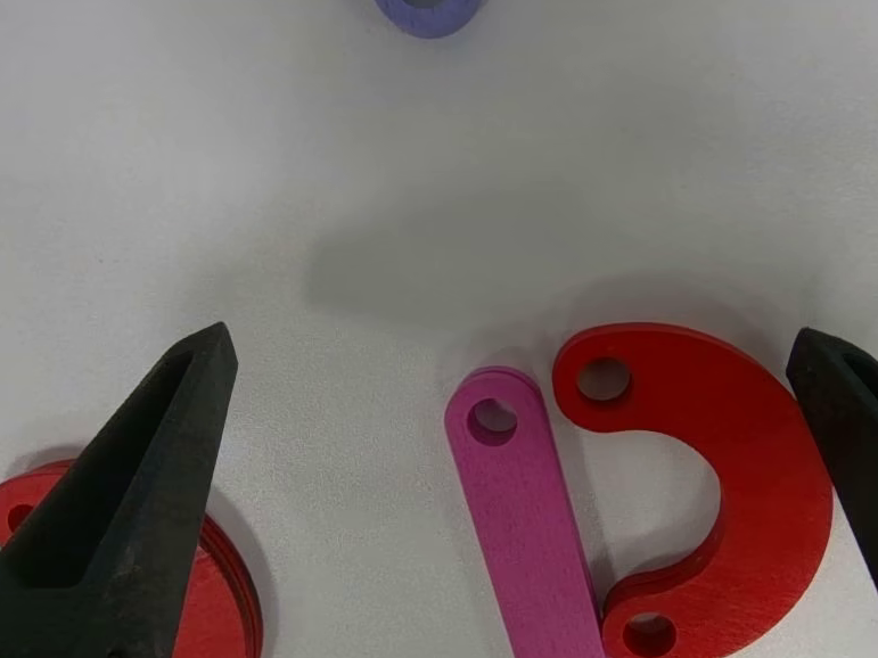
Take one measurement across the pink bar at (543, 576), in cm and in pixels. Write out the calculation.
Actual size ≈ 1.9 cm
Endpoints: (494, 591), (587, 564)
Size in pixels = √((587 - 494)² + (591 - 564)²) = 97 px
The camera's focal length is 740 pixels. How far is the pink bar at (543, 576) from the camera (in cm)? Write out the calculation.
Depth = focal length · actual size / size in pixels = 740 · 1.9 / 97 = 14.5 cm
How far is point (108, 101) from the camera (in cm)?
13.5
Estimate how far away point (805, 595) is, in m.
0.141
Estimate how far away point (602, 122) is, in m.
0.124
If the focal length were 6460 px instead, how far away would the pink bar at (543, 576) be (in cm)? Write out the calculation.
Depth = focal length · actual size / size in pixels = 6460 · 1.9 / 97 = 126.5 cm
